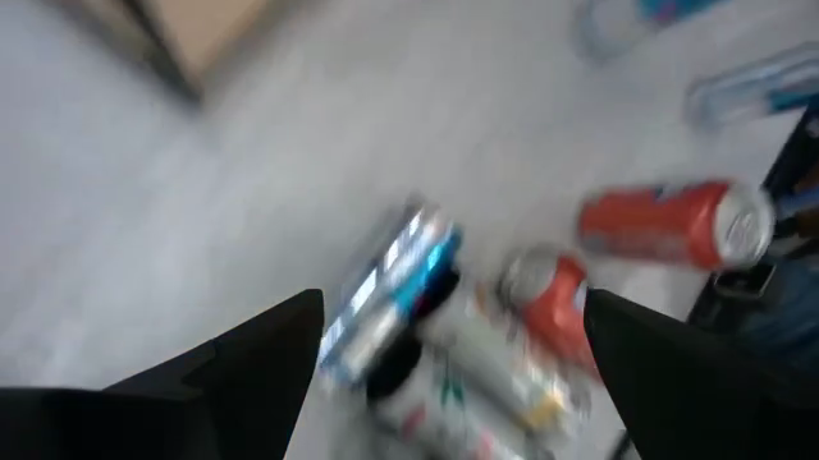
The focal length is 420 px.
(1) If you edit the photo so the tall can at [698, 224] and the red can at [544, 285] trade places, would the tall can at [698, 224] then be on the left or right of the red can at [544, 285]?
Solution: Left.
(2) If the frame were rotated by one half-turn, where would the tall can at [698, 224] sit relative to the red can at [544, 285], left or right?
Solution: Left.
